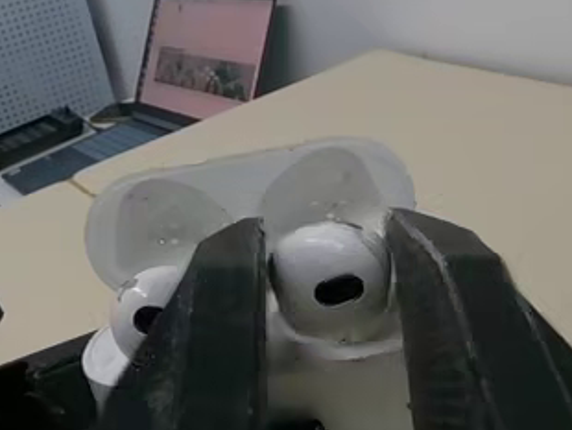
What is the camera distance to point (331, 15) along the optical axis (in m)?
0.891

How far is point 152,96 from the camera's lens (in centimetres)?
108.8

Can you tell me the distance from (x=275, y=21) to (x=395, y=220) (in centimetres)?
91.6

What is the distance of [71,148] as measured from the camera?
1.076 meters

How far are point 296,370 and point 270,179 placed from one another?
0.033 metres

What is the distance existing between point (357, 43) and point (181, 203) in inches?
31.22

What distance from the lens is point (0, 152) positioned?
1.094 m

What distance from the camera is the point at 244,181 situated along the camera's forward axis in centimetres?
12.0

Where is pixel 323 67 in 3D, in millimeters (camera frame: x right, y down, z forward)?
(50, -199, 938)

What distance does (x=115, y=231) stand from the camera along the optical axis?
0.399 ft

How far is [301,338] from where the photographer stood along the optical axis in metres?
0.102

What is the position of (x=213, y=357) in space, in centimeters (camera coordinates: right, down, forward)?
(-0.7, 1.4, 6.9)

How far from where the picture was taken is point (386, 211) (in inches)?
4.33

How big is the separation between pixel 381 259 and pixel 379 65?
0.724 m

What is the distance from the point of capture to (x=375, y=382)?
0.105 meters

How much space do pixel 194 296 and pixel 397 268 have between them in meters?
0.031

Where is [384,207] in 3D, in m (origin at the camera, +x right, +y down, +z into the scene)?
(0.016, -0.001, 0.112)
